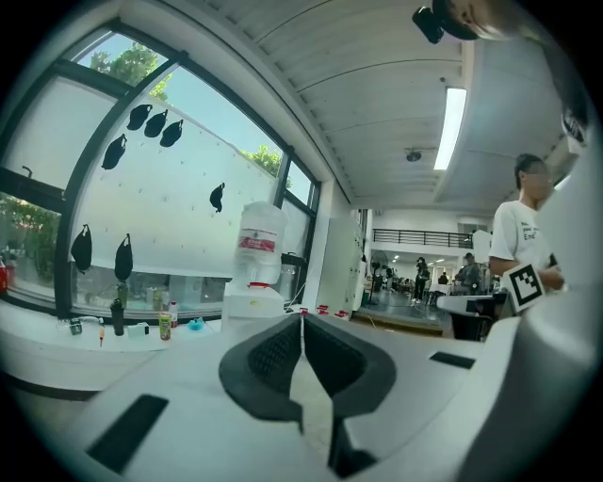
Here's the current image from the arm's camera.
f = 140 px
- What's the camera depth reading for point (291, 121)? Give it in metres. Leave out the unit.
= 1.41
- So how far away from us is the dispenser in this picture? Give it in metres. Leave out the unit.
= 0.70
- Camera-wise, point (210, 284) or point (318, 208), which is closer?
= point (210, 284)
